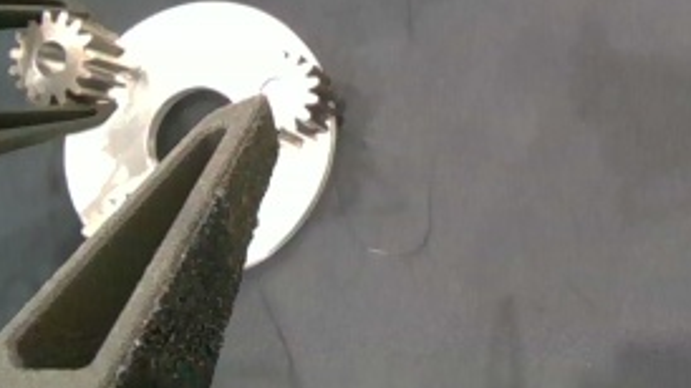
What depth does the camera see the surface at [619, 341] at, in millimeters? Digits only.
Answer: 345
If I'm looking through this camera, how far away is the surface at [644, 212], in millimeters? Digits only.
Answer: 349
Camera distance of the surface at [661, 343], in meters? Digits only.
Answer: 0.338
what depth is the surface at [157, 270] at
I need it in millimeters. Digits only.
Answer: 95
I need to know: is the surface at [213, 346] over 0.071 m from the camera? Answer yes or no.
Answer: Yes.
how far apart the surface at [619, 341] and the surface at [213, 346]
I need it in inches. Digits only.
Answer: 10.9
